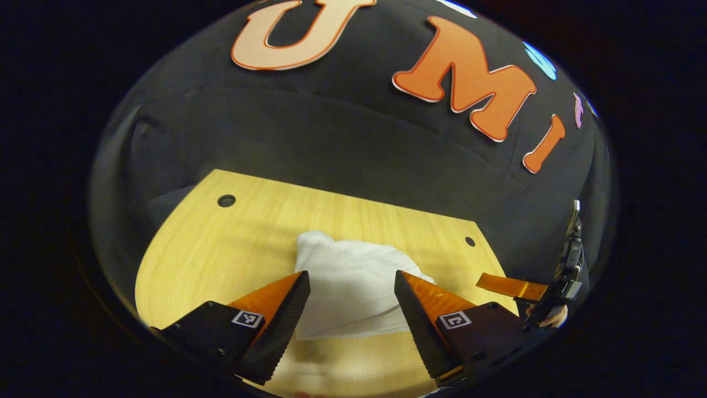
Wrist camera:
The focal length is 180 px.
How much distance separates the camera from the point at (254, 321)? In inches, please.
Somewhere near 2.3 inches.
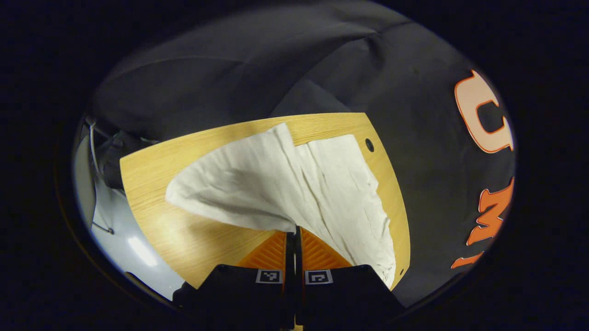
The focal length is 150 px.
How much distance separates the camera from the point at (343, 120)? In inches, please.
Somewhere near 17.7 inches.
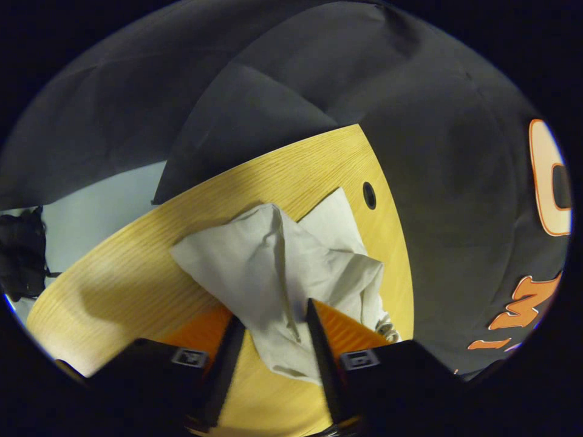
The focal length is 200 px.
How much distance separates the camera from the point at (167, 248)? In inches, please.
Somewhere near 4.0 inches.
